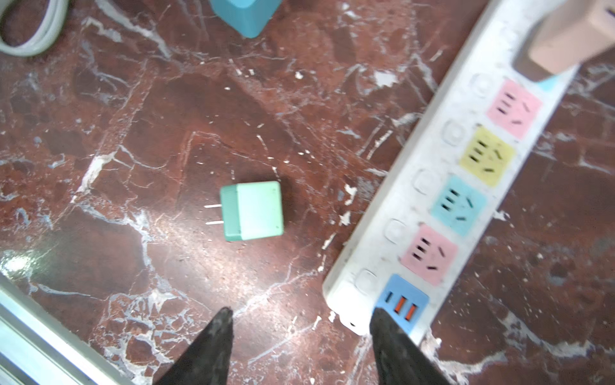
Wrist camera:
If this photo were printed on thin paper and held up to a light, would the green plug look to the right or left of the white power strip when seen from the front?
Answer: Left
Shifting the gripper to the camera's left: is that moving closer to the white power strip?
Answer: No
